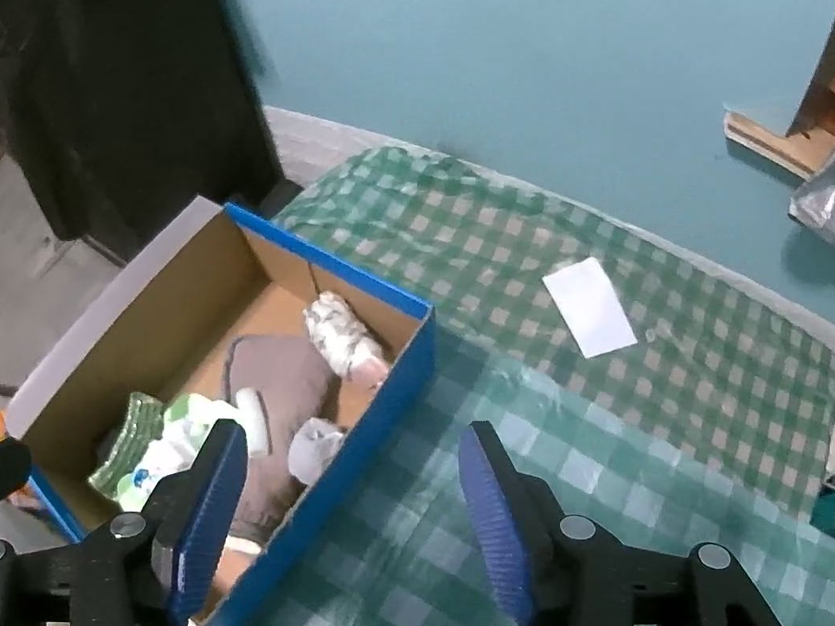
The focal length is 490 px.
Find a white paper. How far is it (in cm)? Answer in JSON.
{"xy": [592, 307], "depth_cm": 81.3}
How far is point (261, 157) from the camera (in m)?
1.294
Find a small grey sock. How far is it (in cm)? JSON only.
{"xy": [313, 446], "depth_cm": 36.6}
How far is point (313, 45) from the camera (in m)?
0.937
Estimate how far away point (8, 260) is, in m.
1.711
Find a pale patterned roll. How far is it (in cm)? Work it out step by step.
Pixel: (341, 335)
Endpoints: (325, 360), (367, 327)
Size in the image = √((367 − 325)² + (360 − 327)²) = 53 px
Physical size ≈ 4.6 cm
Distance = focal length × physical size / size in the image = 490 × 4.6 / 53 = 42.5 cm
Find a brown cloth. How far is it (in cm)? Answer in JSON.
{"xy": [285, 382], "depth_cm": 43.0}
